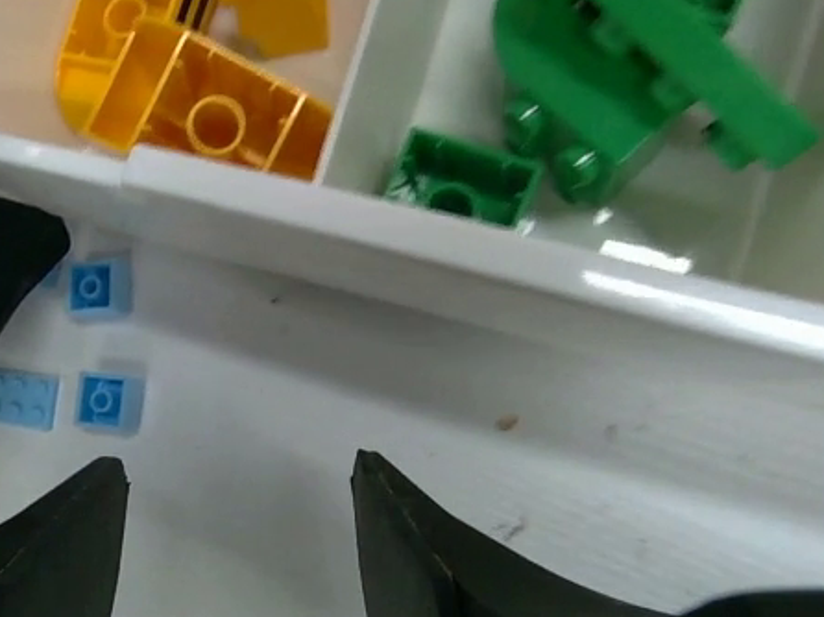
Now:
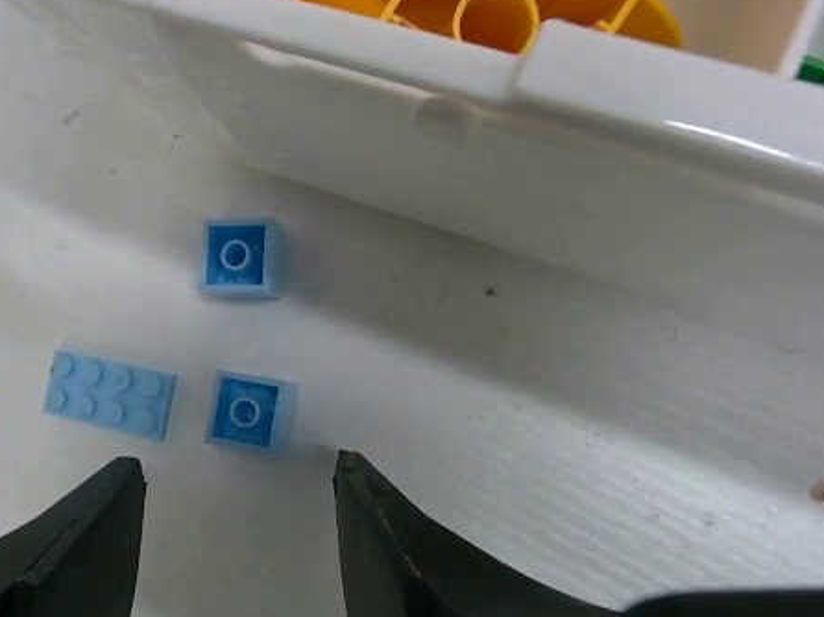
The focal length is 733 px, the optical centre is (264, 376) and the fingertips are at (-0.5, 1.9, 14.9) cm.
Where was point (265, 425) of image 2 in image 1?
[115, 409]
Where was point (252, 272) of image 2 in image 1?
[101, 298]
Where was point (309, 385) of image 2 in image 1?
[149, 379]
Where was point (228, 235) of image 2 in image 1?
[85, 273]
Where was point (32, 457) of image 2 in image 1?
out of view
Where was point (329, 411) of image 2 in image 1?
[165, 397]
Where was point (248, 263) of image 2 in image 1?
[99, 292]
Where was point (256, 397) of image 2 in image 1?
[108, 389]
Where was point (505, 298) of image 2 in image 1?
[285, 304]
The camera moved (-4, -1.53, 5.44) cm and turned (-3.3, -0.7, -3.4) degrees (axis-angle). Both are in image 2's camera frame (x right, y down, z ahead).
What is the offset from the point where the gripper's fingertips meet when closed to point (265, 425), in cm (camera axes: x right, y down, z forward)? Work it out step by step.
Match in image 1: (115, 409)
Lens distortion: small
Without the rotation = (115, 409) rotated by (3.3, 0.7, 3.4) degrees = (124, 358)
Parallax in x = 124 - 265 = -141 px
Pixels from centre = 124 - 264 = -140 px
Depth = (focal length * move right - pixels from centre * move ahead) / parallax = (733 * (-4) - (-140) * 5.44) / (-141) = (-2932 - (-761.6)) / (-141) = -2170.4 / (-141) = 15.4 cm
Right of the camera = (x - centre x) * depth / focal length = (265 - 264) * 15.4 / 733 = 0.0 cm
Down from the camera = (y - centre y) * depth / focal length = (425 - 376) * 15.4 / 733 = 1.0 cm
From the fingertips = (right, down, depth) - fingertips = (0.0, 1.0, 15.4) - (-0.5, 1.9, 14.9) = (0.5, -0.9, 0.5) cm
Between the fingers? maybe
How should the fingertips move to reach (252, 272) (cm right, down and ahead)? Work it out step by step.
Match in image 1: (101, 298)
Lens distortion: small
Without the rotation = (101, 298) rotated by (3.3, 0.7, 3.4) degrees = (115, 246)
Parallax in x = 115 - 252 = -137 px
Pixels from centre = 115 - 264 = -149 px
Depth = (focal length * move right - pixels from centre * move ahead) / parallax = (733 * (-4) - (-149) * 5.44) / (-137) = (-2932 - (-810.56)) / (-137) = -2121.44 / (-137) = 15.5 cm
Right of the camera = (x - centre x) * depth / focal length = (252 - 264) * 15.5 / 733 = -0.3 cm
Down from the camera = (y - centre y) * depth / focal length = (272 - 376) * 15.5 / 733 = -2.2 cm
From the fingertips = (right, down, depth) - fingertips = (-0.3, -2.2, 15.5) - (-0.5, 1.9, 14.9) = (0.2, -4.1, 0.6) cm
Between the fingers? no
